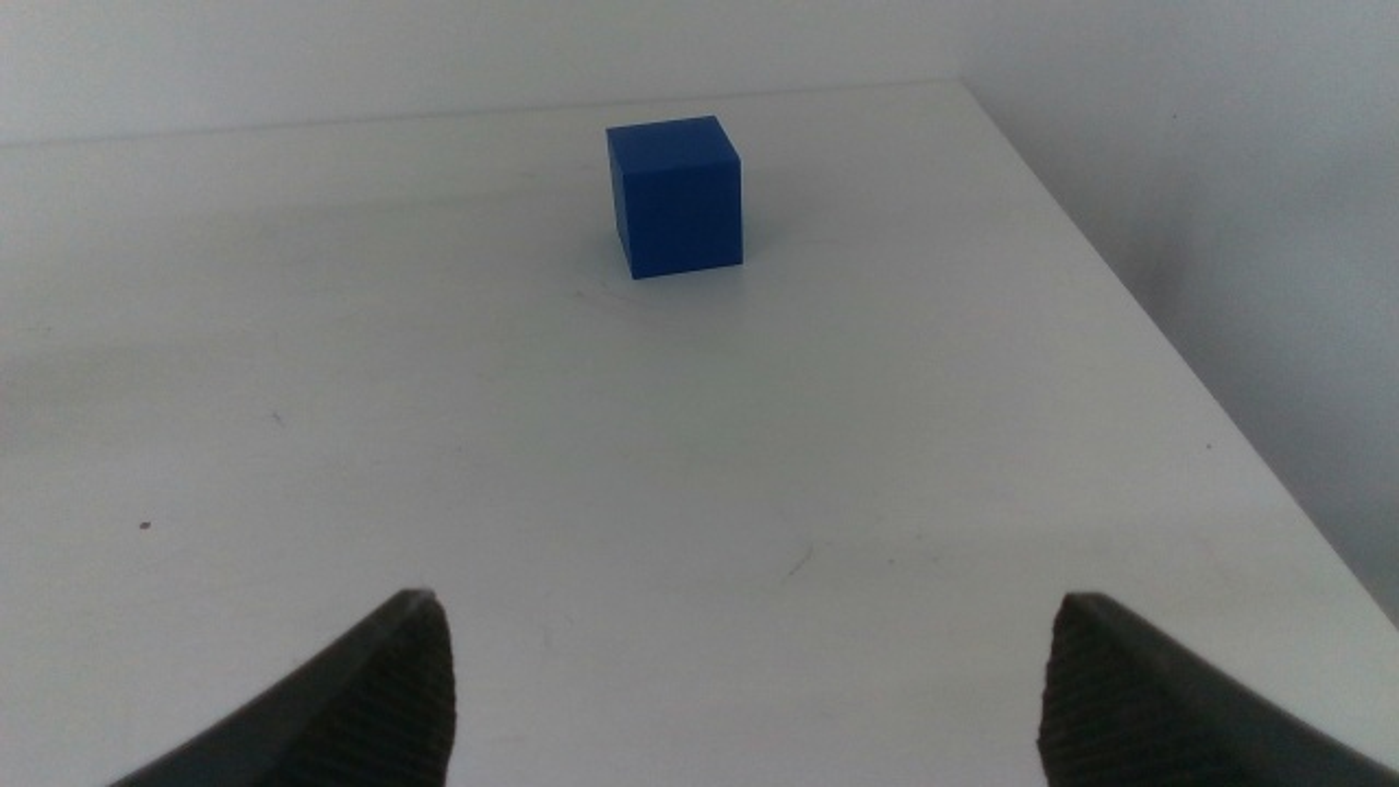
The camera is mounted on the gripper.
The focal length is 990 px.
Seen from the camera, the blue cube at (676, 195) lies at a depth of 0.43 m.
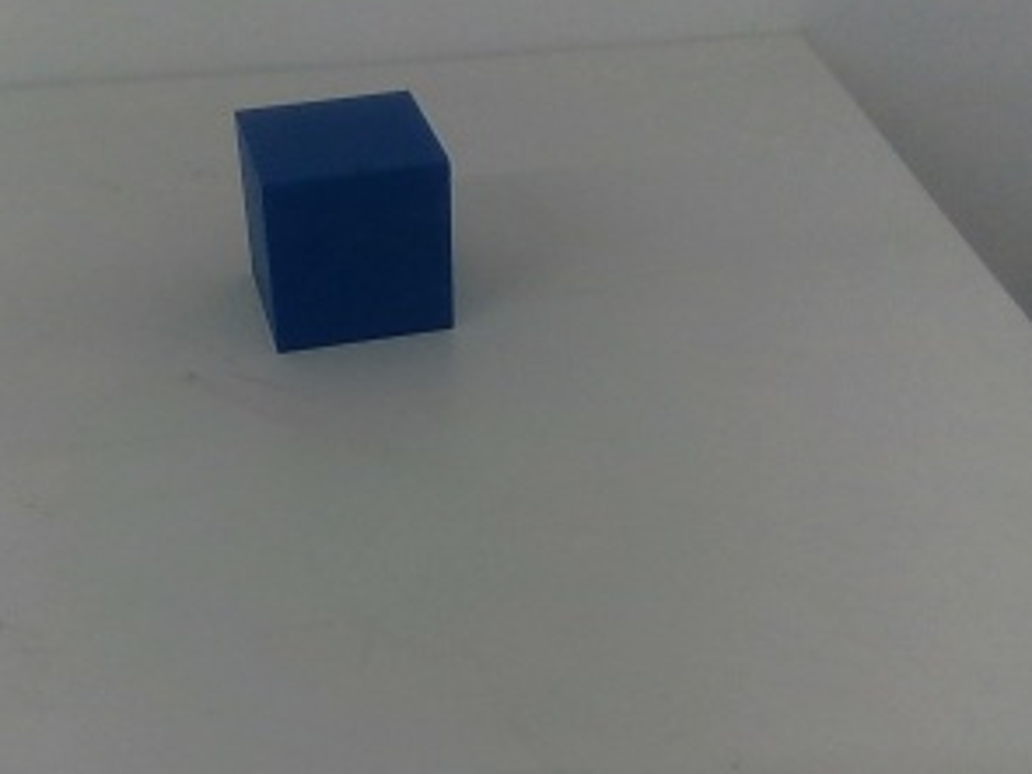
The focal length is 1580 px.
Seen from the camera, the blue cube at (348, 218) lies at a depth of 0.43 m.
